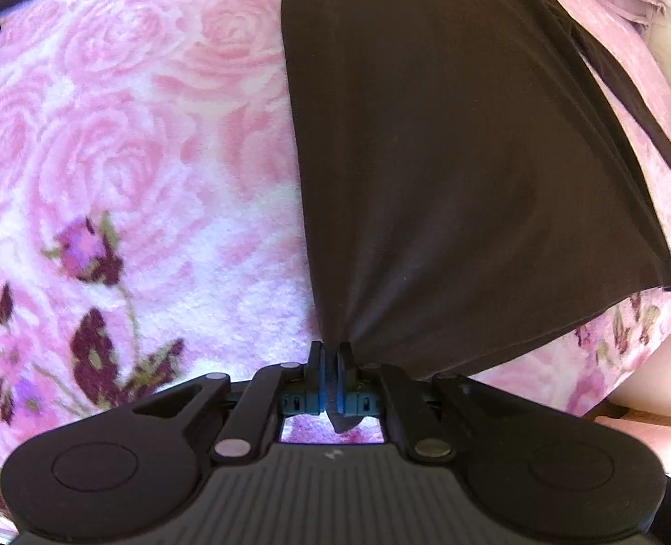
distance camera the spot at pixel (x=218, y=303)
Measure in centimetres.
18 centimetres.
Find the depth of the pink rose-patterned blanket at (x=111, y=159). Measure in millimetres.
169 millimetres.
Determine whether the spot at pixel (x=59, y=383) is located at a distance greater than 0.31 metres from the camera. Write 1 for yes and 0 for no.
0
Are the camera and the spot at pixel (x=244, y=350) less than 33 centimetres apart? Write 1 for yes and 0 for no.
1
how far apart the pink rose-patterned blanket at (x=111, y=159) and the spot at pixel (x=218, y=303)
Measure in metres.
0.12 metres.
